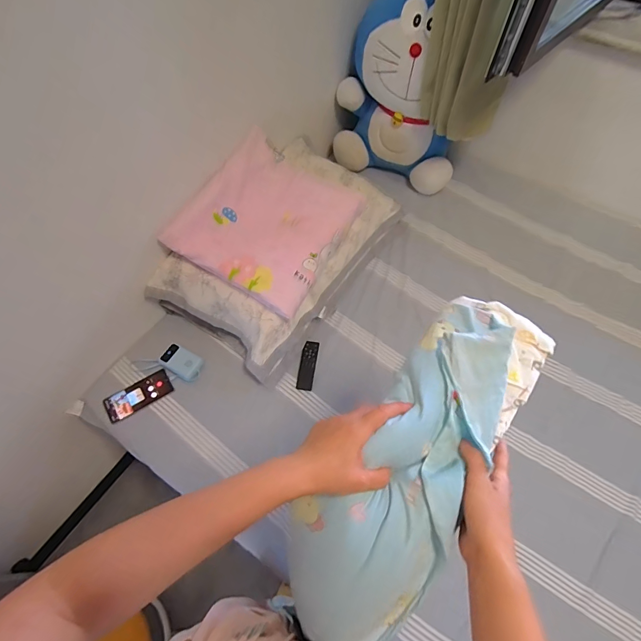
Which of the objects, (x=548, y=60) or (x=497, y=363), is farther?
(x=548, y=60)

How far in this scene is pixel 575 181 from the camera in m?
1.17

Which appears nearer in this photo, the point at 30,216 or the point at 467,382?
the point at 467,382

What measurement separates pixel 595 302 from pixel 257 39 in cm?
112.6

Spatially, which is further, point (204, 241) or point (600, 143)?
point (600, 143)

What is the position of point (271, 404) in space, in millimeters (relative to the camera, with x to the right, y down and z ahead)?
(-130, 225, 1023)

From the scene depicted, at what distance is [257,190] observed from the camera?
985 mm

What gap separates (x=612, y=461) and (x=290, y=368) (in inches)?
31.54

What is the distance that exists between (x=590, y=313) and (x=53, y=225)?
1.26m

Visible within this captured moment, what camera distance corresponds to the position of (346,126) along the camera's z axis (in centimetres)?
128.4

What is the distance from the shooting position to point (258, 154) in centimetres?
99.0

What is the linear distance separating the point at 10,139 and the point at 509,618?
69.4 cm

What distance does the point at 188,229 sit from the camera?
91.8 centimetres

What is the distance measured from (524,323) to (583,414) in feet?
2.20

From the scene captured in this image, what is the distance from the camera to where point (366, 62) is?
1.08m

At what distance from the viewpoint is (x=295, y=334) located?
99.8 cm

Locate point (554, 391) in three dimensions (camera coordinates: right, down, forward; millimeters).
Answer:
(600, 182, 983)

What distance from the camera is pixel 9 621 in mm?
267

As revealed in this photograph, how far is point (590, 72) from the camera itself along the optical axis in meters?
1.02

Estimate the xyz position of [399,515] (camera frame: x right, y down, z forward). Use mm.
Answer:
(80, 198, 389)

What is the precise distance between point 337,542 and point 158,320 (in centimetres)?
83.1

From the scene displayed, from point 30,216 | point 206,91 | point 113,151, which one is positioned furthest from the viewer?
point 206,91

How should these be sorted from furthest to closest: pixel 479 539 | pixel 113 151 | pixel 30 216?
1. pixel 113 151
2. pixel 30 216
3. pixel 479 539
